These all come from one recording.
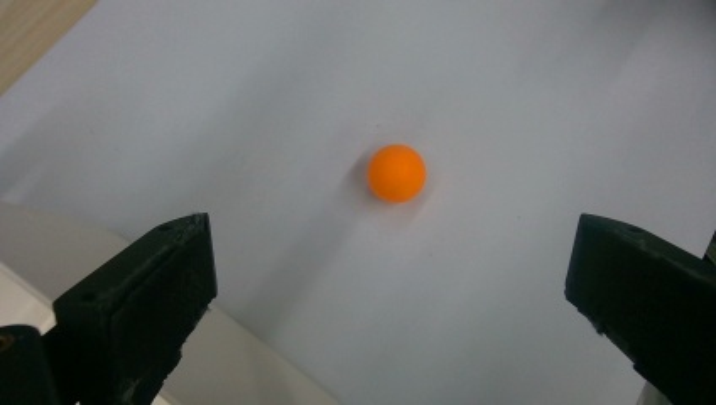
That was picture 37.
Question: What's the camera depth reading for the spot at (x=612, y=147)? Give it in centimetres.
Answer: 28.9 cm

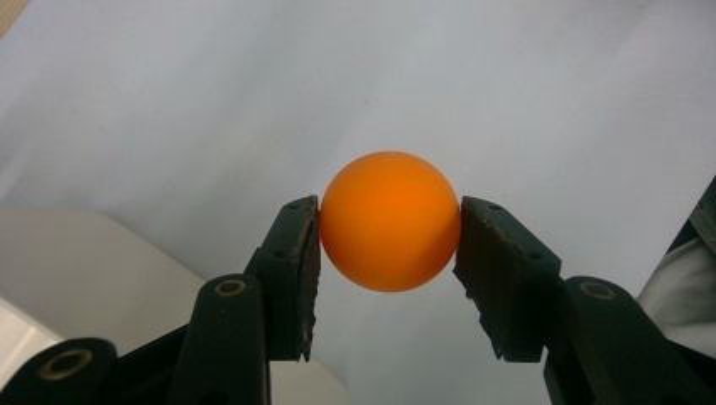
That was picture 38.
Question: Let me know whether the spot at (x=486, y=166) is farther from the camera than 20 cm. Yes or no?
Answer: Yes

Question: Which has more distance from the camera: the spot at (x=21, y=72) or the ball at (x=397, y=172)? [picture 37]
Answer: The spot at (x=21, y=72)

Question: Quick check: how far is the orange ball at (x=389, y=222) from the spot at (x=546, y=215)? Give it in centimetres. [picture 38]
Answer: 24.2 cm

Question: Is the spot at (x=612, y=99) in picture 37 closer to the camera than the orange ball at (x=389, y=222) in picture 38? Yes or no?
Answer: No

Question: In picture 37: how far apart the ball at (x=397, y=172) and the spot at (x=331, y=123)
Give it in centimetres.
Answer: 8.0 cm

